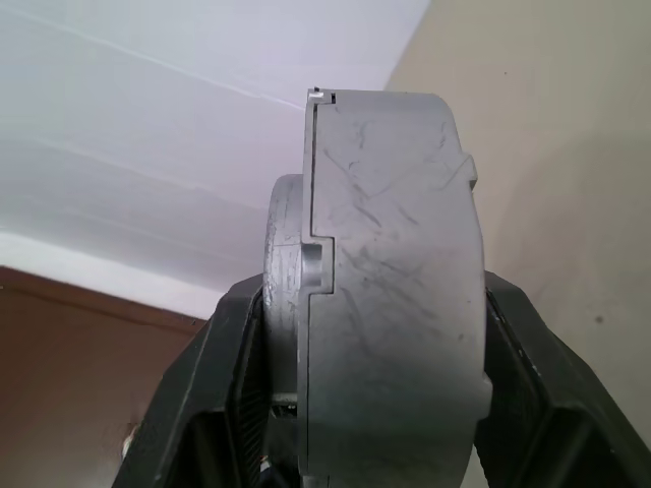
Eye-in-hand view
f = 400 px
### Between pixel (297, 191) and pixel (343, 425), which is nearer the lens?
pixel (343, 425)

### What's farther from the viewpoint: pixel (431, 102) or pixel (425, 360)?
pixel (431, 102)

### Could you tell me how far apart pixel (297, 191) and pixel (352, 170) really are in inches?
0.7in

